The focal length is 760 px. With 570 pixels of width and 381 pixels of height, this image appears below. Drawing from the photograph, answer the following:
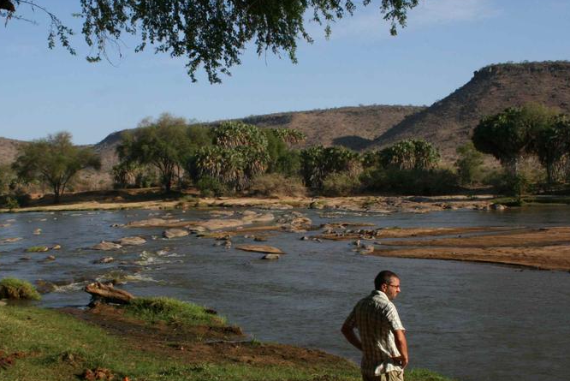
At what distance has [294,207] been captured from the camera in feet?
249

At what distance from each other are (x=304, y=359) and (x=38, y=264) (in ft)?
72.6

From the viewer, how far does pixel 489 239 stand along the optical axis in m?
39.1

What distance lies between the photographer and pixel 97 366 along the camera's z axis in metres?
11.7

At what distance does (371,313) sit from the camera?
6.91 meters

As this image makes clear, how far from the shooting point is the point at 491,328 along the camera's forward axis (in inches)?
720

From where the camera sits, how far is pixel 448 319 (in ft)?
63.6

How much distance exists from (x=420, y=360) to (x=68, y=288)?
14696mm

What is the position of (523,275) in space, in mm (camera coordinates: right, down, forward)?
(8672, 3083, 27457)

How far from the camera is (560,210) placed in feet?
199

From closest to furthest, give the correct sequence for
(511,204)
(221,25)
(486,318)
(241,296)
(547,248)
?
(221,25) < (486,318) < (241,296) < (547,248) < (511,204)

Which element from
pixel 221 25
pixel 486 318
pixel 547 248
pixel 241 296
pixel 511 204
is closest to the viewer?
pixel 221 25

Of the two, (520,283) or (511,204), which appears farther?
(511,204)

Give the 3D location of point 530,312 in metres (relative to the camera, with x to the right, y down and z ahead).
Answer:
(6.55, 3.27, 20.10)

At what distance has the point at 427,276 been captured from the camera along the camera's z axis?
90.0 feet

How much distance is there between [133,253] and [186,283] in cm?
1094

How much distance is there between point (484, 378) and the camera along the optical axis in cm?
1348

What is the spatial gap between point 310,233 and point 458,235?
9376mm

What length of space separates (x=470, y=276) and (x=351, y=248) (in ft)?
34.6

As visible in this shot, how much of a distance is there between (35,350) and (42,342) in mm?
802

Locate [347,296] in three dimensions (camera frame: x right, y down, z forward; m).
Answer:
(1.95, 3.29, 23.38)

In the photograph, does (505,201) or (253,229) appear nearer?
(253,229)

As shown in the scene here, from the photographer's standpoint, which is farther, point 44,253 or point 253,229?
point 253,229
